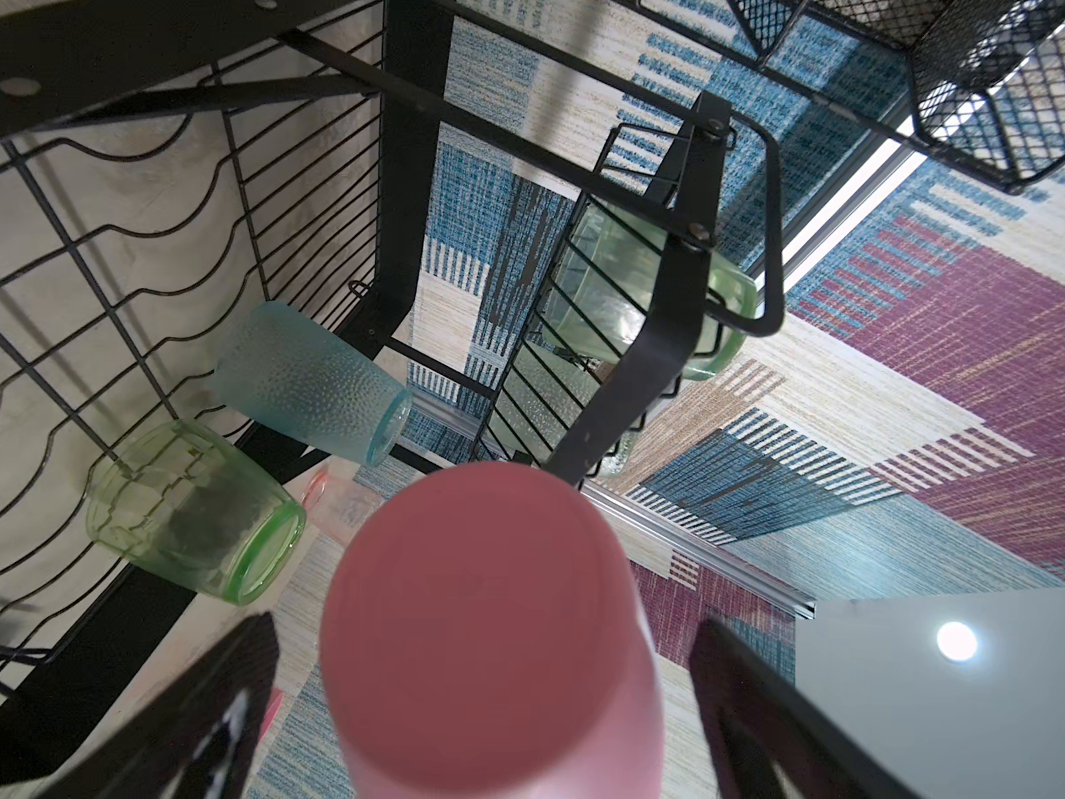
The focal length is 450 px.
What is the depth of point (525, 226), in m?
0.559
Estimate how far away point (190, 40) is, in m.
0.148
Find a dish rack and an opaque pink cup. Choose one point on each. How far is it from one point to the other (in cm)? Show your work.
Dish rack: at (93, 212), depth: about 18.4 cm
Opaque pink cup: at (492, 684), depth: about 7.7 cm
Gap across the image: about 19.9 cm
Depth gap = 18.4 - 7.7 = 10.7 cm
Distance = sqrt(gap across the image^2 + depth gap^2) = sqrt(19.9^2 + 10.7^2) = 22.6 cm
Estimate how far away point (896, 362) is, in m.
0.463
